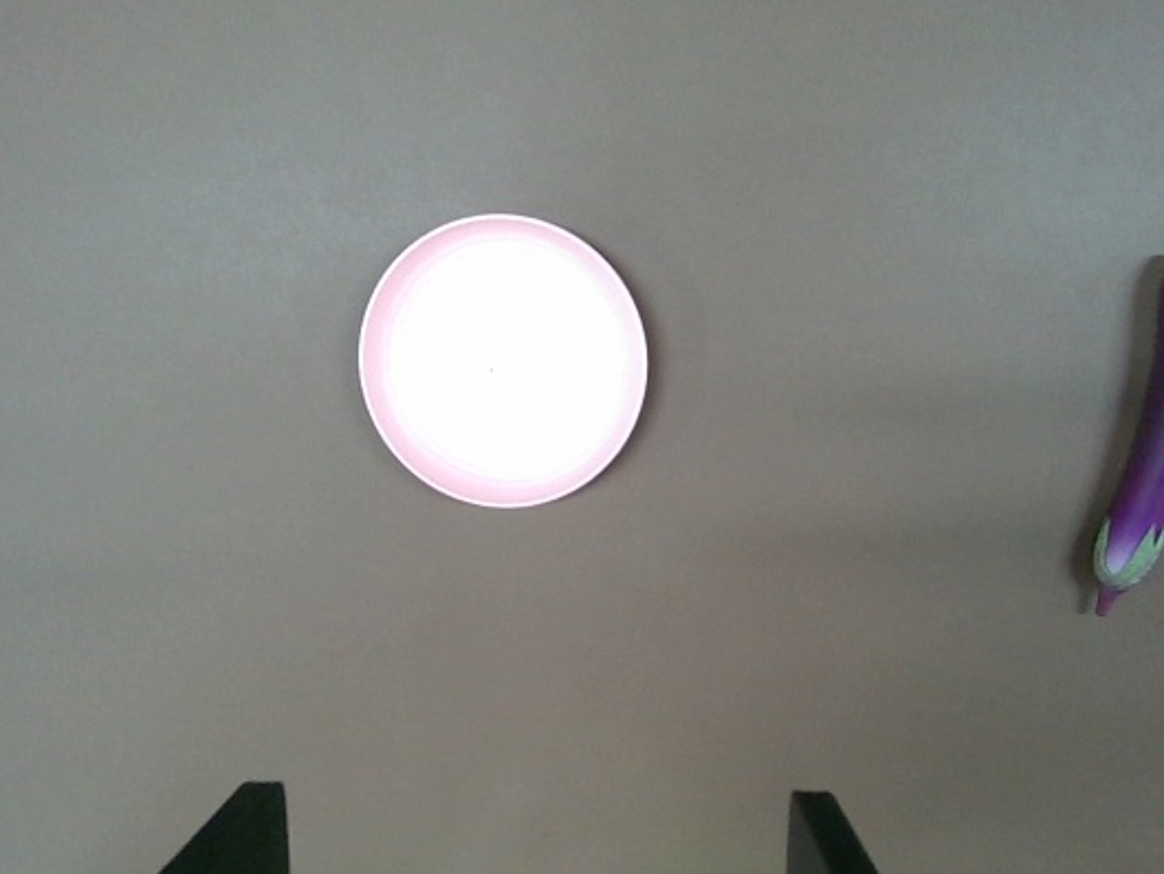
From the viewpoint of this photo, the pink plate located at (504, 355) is 59.5 cm away.
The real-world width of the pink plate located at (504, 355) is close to 19.6 cm.
